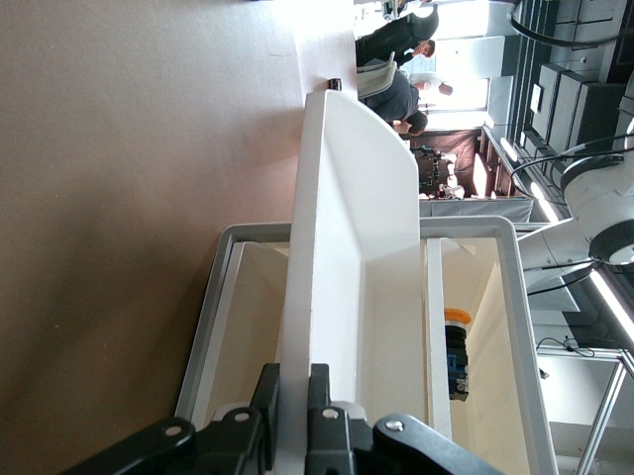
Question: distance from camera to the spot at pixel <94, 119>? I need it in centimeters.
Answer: 24.2 cm

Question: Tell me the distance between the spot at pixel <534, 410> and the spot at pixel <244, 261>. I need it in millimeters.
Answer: 283 mm

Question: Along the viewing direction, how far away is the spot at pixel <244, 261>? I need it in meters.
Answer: 0.400 m

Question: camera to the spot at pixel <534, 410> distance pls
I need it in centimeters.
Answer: 27.2 cm

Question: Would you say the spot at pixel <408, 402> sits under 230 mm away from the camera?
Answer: no

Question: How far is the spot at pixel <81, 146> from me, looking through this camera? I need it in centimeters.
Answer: 23.3 cm

